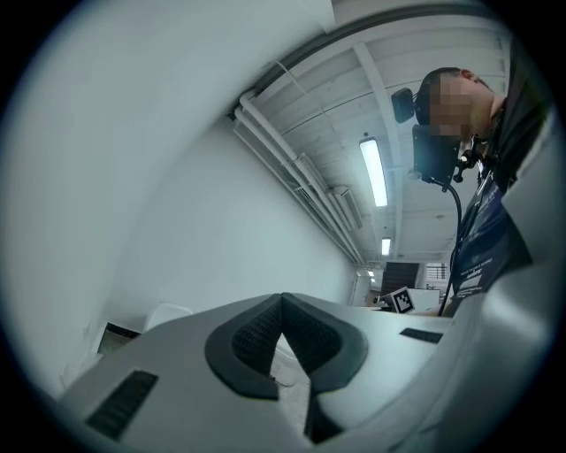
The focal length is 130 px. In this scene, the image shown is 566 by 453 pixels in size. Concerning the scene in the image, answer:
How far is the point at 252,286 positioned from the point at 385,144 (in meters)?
3.04

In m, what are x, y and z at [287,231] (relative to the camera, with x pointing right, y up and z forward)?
(0.069, -0.104, 2.623)

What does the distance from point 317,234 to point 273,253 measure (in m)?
1.60

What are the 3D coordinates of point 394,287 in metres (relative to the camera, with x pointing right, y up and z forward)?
(5.088, -2.857, 4.782)

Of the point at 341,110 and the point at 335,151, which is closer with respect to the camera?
the point at 341,110

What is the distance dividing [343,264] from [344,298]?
1584 millimetres

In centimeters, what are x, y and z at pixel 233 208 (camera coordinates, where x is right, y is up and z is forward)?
(-71.0, 25.0, 180.0)

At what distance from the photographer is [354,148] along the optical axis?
73.59 inches

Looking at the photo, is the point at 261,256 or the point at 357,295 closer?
the point at 261,256

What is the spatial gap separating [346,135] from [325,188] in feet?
3.67

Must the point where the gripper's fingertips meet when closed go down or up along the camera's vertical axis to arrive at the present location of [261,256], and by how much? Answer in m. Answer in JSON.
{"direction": "down", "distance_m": 0.435}

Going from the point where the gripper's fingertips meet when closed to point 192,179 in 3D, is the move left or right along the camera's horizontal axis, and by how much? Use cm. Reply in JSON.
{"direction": "left", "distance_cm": 111.7}

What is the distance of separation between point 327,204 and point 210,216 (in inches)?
87.09

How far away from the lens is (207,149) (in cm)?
149.6

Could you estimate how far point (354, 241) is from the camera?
4.59 m

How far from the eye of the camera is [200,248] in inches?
56.54

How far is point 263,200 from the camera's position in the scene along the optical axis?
2.19m

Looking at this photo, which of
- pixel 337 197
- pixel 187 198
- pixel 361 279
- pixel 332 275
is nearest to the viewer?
pixel 187 198

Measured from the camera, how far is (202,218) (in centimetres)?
147.0

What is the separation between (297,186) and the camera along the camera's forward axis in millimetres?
2625

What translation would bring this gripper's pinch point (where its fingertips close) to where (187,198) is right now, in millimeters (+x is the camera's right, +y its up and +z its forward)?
(-1139, 374, 1226)

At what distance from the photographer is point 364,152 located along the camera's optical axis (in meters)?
1.53

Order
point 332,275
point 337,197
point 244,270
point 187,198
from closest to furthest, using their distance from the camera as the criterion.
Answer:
point 187,198 < point 244,270 < point 337,197 < point 332,275

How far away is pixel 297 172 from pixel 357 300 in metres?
5.85

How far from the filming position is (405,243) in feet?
11.95

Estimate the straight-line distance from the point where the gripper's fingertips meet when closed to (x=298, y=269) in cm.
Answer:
286.1

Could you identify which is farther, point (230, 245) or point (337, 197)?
point (337, 197)
